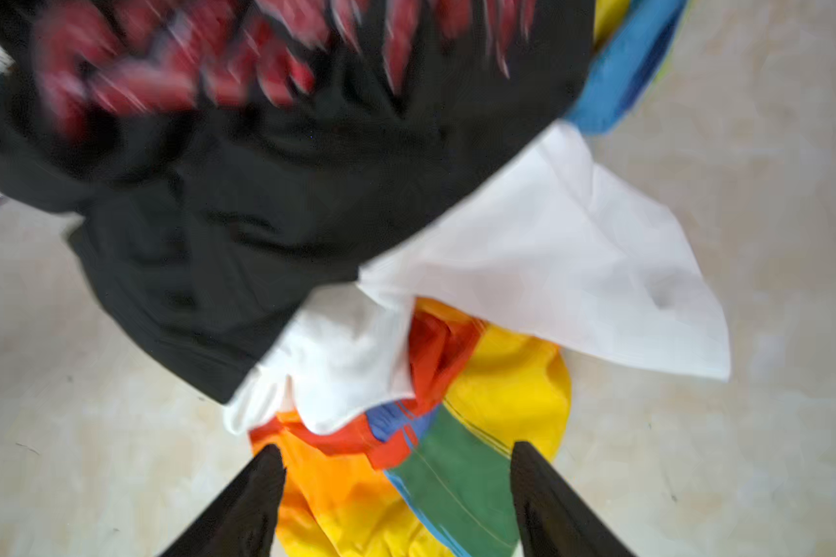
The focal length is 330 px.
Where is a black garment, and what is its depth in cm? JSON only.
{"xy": [243, 207], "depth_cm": 11.4}
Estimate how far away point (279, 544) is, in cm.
22.1
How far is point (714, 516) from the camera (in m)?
0.153
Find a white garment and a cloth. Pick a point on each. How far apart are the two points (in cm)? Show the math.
White garment: at (558, 255), depth ≈ 16.1 cm
Cloth: at (506, 402), depth ≈ 17.1 cm
Difference in the image plane ≈ 7.4 cm
Depth difference = 17.1 − 16.1 = 1.0 cm
Straight-line distance = √(difference in the image plane² + depth difference²) = √(7.4² + 1.0²) = 7.5 cm
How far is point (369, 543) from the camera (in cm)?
18.6
